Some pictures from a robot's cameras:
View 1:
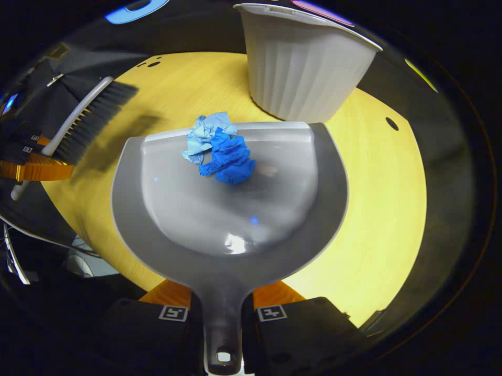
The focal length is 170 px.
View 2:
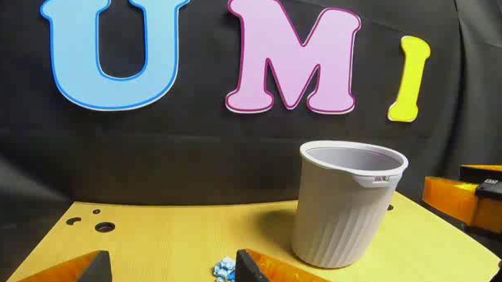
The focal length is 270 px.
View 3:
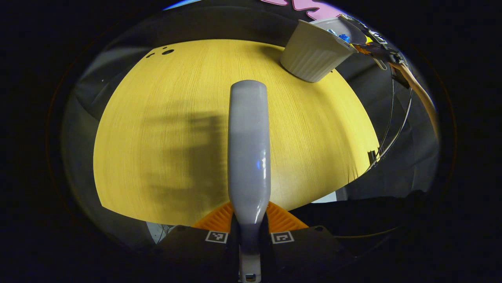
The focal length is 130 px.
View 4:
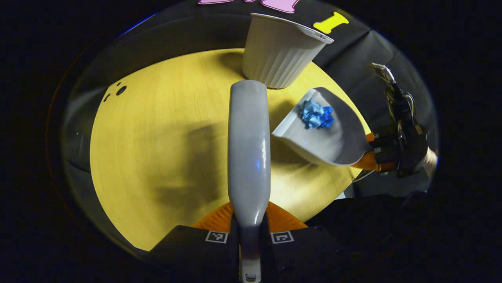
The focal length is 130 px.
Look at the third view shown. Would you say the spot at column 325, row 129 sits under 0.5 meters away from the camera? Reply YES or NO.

YES

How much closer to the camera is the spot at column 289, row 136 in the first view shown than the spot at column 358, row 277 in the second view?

0.271 meters

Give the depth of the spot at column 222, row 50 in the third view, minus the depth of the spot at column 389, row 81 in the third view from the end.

-0.354 meters

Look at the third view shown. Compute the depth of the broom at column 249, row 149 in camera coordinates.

0.100 meters

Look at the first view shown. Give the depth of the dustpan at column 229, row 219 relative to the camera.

0.148 meters

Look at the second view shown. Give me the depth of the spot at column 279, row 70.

0.591 meters

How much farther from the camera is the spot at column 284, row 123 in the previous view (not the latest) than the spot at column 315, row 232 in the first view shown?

0.093 meters

